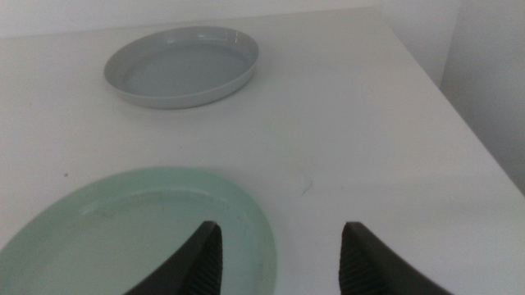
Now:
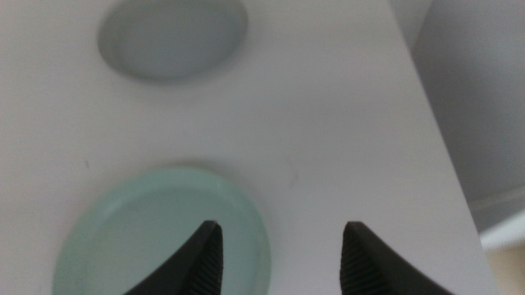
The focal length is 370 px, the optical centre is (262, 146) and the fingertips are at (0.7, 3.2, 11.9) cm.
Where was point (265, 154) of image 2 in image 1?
[273, 163]
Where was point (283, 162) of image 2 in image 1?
[293, 171]
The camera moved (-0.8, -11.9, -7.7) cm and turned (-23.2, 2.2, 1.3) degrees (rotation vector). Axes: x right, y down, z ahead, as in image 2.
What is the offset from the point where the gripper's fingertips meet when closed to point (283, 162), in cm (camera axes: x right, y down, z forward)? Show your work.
In image 1: (293, 171)
Lens distortion: small
Without the rotation = (293, 171) rotated by (23.2, -2.2, -1.3) degrees = (279, 16)
Shift in y = 16 - 162 = -146 px
Pixels from centre = 16 - 146 = -130 px
Depth = (focal length * move down - pixels from centre * move ahead) / shift = (370 * (-11.9) - (-130) * (-7.7)) / (-146) = (-4403 - 1001) / (-146) = -5404 / (-146) = 37.0 cm
Right of the camera = (x - centre x) * depth / focal length = (283 - 262) * 37.0 / 370 = 2.1 cm
Down from the camera = (y - centre y) * depth / focal length = (162 - 146) * 37.0 / 370 = 1.6 cm
From the fingertips = (right, down, depth) - fingertips = (2.1, 1.6, 37.0) - (0.7, 3.2, 11.9) = (1.4, -1.6, 25.1) cm
If I closed now, would that point be between the fingertips? no
